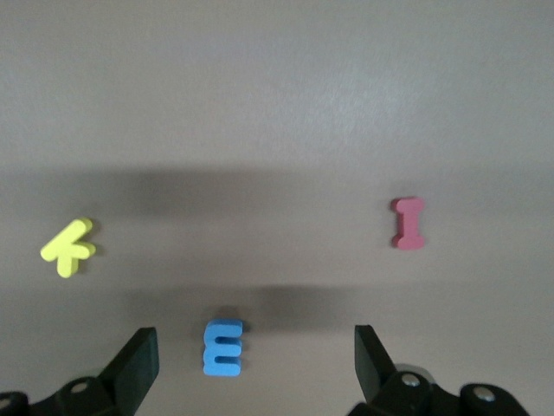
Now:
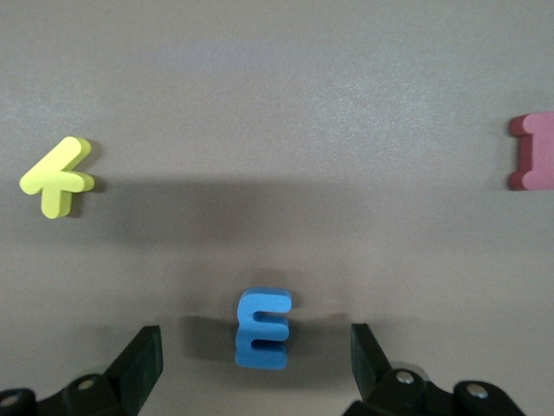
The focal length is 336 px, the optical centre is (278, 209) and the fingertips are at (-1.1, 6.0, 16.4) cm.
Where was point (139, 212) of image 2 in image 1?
[130, 269]
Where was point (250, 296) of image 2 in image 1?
[213, 326]
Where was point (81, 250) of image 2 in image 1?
[87, 297]
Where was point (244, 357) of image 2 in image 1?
[210, 368]
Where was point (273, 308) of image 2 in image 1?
[229, 334]
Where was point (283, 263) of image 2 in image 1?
[236, 301]
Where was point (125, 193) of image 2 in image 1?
[119, 256]
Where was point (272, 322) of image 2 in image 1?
[229, 344]
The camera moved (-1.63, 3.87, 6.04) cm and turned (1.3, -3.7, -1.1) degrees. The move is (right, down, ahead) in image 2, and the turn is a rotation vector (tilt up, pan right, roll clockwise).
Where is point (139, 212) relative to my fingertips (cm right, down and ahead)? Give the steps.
Same point in image 1: (130, 269)
Lens distortion: small
Without the rotation = (130, 269) rotated by (-1.3, 3.7, 1.1) degrees = (154, 273)
Disparity in y = 273 − 212 = 61 px
Pixels from centre = 273 − 209 = 64 px
Depth = (focal length × move down − pixels from centre × move ahead) / disparity = (336 × 3.87 − 64 × 6.04) / 61 = (1300.32 − 386.56) / 61 = 913.76 / 61 = 15.0 cm
Right of the camera = (x − centre x) × depth / focal length = (139 − 278) × 15.0 / 336 = -6.2 cm
Down from the camera = (y − centre y) × depth / focal length = (212 − 209) × 15.0 / 336 = 0.1 cm
Offset = (right, down, depth) − fingertips = (-6.2, 0.1, 15.0) − (-1.1, 6.0, 16.4) = (-5.1, -5.9, -1.4) cm
If I closed now, would that point be between the fingertips? no
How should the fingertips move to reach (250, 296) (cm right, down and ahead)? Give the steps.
Same point in image 1: (213, 326)
Lens distortion: small
Without the rotation = (213, 326) rotated by (-1.3, 3.7, 1.1) degrees = (233, 332)
Disparity in y = 332 − 296 = 36 px
Pixels from centre = 332 − 209 = 123 px
Depth = (focal length × move down − pixels from centre × move ahead) / disparity = (336 × 3.87 − 123 × 6.04) / 36 = (1300.32 − 742.92) / 36 = 557.4 / 36 = 15.5 cm
Right of the camera = (x − centre x) × depth / focal length = (250 − 278) × 15.5 / 336 = -1.3 cm
Down from the camera = (y − centre y) × depth / focal length = (296 − 209) × 15.5 / 336 = 4.0 cm
Offset = (right, down, depth) − fingertips = (-1.3, 4.0, 15.5) − (-1.1, 6.0, 16.4) = (-0.2, -2.0, -0.9) cm
If I closed now, would that point be between the fingertips? no
